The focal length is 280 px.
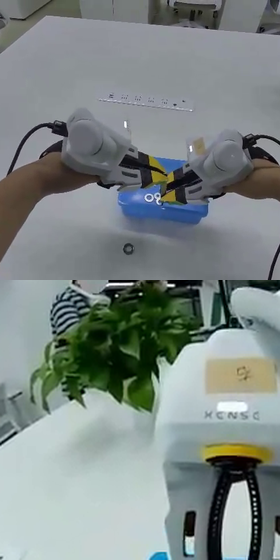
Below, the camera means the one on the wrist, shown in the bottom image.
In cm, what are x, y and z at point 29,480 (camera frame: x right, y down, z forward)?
(-25.6, 11.9, 59.6)

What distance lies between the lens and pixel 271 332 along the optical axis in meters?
0.099

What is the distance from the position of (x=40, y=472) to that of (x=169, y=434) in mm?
579

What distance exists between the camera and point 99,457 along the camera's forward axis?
59.5cm

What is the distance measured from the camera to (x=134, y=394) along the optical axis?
0.579m

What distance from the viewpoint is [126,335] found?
0.530 metres

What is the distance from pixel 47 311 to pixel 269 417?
3532 millimetres

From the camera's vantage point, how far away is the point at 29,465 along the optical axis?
68.2cm

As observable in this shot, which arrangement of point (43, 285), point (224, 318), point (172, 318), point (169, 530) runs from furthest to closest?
point (43, 285), point (224, 318), point (172, 318), point (169, 530)

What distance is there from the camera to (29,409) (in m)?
2.804

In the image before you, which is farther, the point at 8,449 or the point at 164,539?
the point at 8,449

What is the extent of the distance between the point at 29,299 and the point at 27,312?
0.166 metres

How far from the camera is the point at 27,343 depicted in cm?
305.9

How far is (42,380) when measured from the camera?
584 mm

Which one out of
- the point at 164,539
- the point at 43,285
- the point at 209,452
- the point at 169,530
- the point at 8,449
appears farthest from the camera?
the point at 43,285

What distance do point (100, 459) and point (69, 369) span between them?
7.96 inches

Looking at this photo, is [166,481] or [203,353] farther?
[166,481]

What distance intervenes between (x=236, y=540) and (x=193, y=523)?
0.545 ft

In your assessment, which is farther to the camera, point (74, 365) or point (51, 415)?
point (51, 415)

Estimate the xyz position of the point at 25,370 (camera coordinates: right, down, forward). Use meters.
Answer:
(-1.362, -0.620, 3.129)

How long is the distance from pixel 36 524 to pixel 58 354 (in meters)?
0.361

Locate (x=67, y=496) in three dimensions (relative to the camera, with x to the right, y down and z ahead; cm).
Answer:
(-13.3, 12.7, 48.1)

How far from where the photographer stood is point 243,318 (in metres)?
0.109
